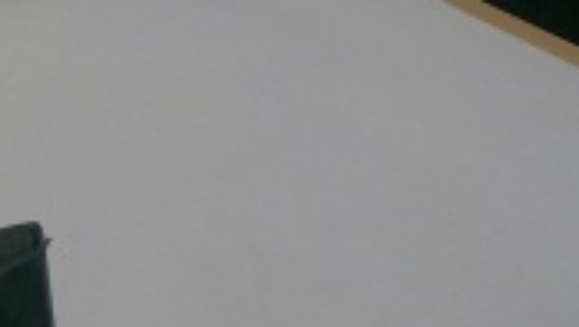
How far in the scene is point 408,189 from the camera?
0.861 feet

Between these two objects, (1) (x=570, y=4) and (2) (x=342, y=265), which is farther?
(1) (x=570, y=4)

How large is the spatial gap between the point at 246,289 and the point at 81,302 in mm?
45

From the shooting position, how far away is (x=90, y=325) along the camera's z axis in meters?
0.178

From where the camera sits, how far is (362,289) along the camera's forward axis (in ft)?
0.697

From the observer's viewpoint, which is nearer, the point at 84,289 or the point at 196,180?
the point at 84,289

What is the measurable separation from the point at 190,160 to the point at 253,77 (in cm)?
7.2

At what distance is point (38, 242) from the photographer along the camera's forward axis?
89 mm

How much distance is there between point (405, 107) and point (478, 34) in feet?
0.401

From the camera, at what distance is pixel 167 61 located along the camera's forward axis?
300 mm

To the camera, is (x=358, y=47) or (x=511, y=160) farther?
(x=358, y=47)

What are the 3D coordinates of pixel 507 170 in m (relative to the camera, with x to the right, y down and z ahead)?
(0.089, 0.003, 0.292)

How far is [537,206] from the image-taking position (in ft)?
0.901

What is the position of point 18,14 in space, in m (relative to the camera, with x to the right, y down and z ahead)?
(-0.111, -0.061, 0.300)

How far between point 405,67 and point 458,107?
3.7 centimetres

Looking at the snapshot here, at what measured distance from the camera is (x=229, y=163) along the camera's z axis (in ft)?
0.820

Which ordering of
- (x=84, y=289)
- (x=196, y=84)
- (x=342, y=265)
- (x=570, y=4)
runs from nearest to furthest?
(x=84, y=289)
(x=342, y=265)
(x=196, y=84)
(x=570, y=4)

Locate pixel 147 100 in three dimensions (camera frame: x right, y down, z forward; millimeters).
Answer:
(-53, -23, 270)

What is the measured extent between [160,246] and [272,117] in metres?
0.091

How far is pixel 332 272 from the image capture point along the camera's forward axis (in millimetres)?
216

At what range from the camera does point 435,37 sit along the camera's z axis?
394mm

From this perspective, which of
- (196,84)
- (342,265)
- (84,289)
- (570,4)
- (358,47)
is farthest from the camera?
(570,4)

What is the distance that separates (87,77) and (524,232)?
6.73 inches
